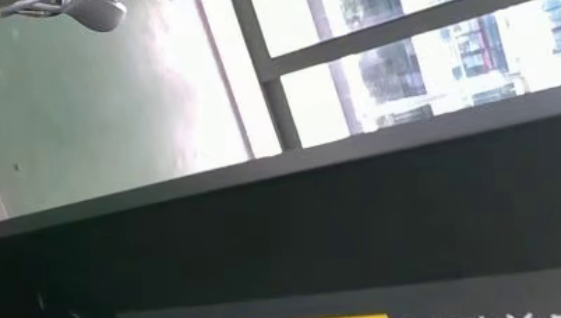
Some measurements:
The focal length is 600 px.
Prompt: How far away does the surface at (510, 175) sit from the point where this was shot?
Response: 7.7 inches.

Prompt: How far off is the surface at (530, 154) from whoever took this picture?
Response: 7.6 inches.

Prompt: I want to know how far the surface at (458, 237) is from the camera.
Response: 8.1 inches.

Prompt: Give the depth of the surface at (408, 175) relative to the camera.
Response: 8.1 inches.

Prompt: Find the distance between the surface at (489, 144) and the camera.
Response: 7.7 inches.

Prompt: Please give distance of the surface at (530, 154) from the surface at (408, 175).
Response: 1.4 inches.

Prompt: From the surface at (526, 205), how far is the surface at (528, 177)?
Response: 0.4 inches.

